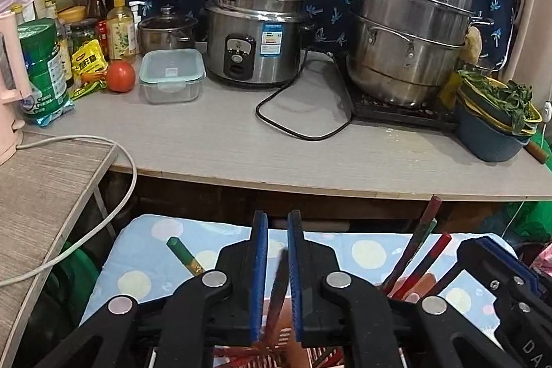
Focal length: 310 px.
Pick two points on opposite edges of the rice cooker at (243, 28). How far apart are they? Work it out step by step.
Actual size ~ 24.6 cm
Endpoints: (207, 30), (310, 27)
Apparent size = sqrt((310 - 207)**2 + (30 - 27)**2) = 103 px
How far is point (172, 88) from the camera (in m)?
0.613
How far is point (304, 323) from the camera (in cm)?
6.7
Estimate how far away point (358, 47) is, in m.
0.667
